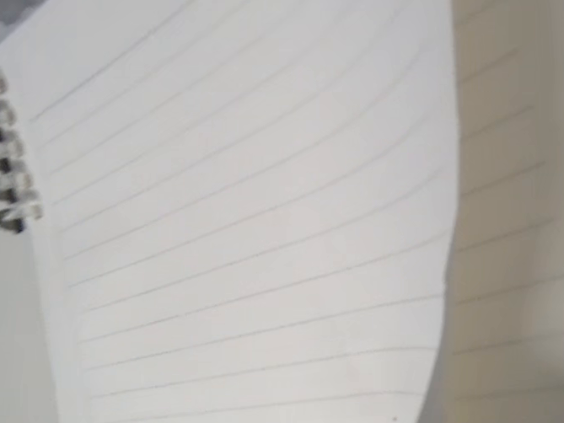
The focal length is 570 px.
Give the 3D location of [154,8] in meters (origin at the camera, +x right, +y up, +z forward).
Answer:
(-0.028, 0.044, 0.156)

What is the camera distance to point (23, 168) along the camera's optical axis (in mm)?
207

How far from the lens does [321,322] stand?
0.366 feet

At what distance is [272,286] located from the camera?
4.84 inches

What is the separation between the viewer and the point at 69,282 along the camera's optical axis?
0.192m

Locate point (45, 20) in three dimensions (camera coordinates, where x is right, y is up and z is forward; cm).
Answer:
(-6.5, 4.9, 19.5)

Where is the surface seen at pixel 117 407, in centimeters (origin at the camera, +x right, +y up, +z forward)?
(-4.6, -5.4, 17.2)

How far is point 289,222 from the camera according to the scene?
0.391 feet

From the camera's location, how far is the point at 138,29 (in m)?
0.161

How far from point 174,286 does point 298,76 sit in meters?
0.062

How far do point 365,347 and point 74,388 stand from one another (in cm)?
12.0

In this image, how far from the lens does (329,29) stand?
110mm

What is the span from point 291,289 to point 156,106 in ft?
0.201

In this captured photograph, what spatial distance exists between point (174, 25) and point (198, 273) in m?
0.054

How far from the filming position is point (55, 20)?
19.1 centimetres

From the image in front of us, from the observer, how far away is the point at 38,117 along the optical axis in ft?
0.655

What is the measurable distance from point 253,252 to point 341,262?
26mm
